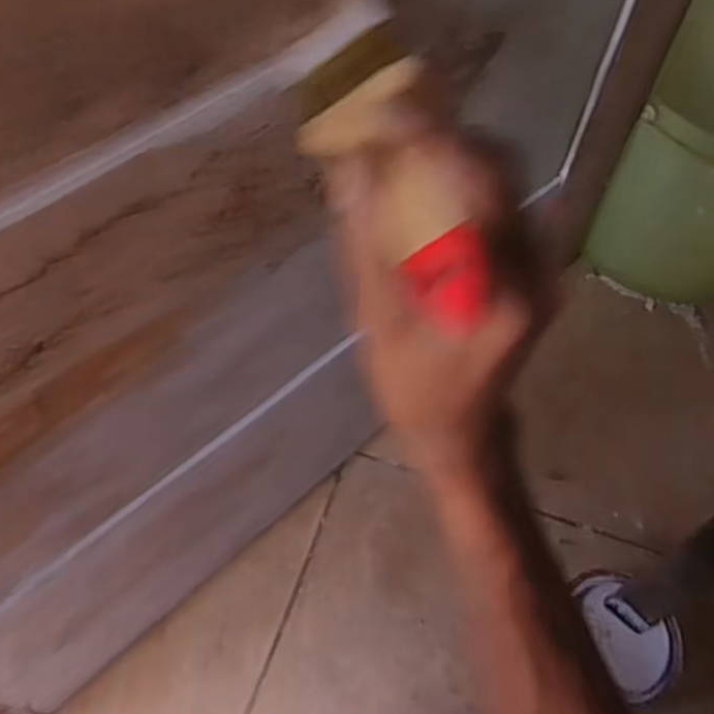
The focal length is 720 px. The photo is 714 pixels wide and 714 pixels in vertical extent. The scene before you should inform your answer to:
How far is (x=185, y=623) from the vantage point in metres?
0.668

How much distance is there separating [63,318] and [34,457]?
9.6cm

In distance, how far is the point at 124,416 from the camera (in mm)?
413

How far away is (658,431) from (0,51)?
0.778 m

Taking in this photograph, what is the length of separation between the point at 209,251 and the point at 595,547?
52.4cm

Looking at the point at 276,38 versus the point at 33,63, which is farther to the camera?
the point at 276,38

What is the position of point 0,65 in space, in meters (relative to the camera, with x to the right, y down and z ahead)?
(-0.108, -0.089, 0.220)

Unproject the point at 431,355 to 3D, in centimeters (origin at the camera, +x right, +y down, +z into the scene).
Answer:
(2.6, -0.1, 24.4)

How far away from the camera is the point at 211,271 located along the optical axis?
36.6cm

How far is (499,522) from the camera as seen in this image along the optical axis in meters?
0.298

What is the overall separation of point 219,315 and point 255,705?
40.9cm

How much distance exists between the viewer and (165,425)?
0.448 m

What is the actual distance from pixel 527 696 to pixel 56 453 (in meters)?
0.267

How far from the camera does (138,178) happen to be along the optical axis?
29.4cm

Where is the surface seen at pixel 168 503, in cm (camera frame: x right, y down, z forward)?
(-13.7, 10.6, 52.9)

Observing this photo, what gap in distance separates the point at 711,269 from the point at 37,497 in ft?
2.523

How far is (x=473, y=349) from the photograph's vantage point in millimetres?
239

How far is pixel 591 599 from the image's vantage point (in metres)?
0.593

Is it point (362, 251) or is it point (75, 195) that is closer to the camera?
point (362, 251)

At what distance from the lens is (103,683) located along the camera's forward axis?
25.20 inches
